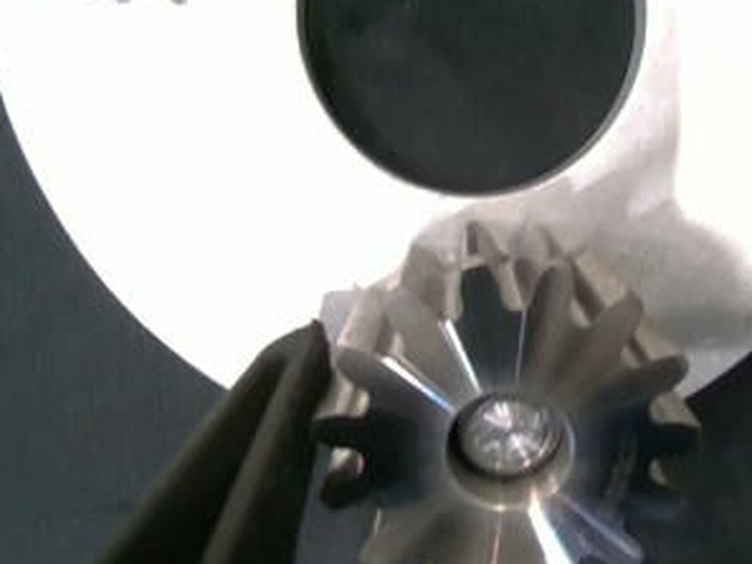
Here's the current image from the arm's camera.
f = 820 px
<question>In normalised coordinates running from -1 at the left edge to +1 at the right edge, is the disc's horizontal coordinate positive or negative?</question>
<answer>negative</answer>
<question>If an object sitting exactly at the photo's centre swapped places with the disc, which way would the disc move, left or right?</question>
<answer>right</answer>
